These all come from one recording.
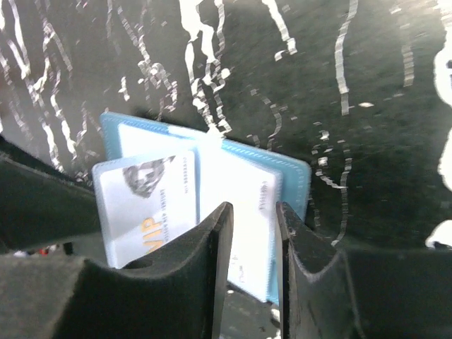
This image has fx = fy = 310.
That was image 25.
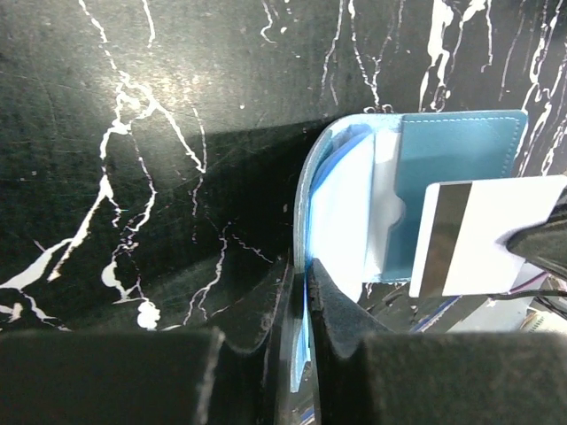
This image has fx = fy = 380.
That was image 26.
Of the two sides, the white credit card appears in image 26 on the right.
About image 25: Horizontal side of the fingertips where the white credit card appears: left
